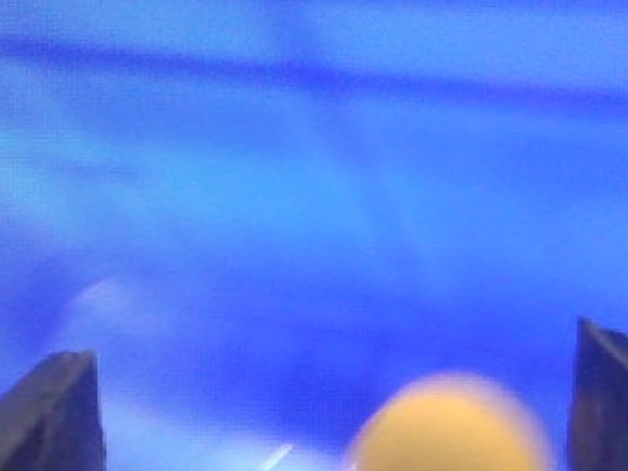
Q1. The yellow cap, left of the hand or right of it?
A: right
B: left
A1. A

Q2. To point directly at the yellow cap, which way does the arm need to shift in the wrist camera view, upward or downward?
A: up
B: down
A2. B

Q3. Still short of the yellow cap after the jaws advance 8 centimetres straight ahead?
A: Yes
B: No
A3. B

